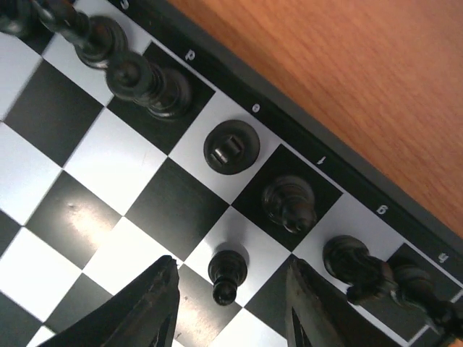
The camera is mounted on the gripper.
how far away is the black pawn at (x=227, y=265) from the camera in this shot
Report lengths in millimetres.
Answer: 107 millimetres.
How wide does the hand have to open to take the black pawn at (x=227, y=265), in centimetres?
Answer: 1.4 centimetres.
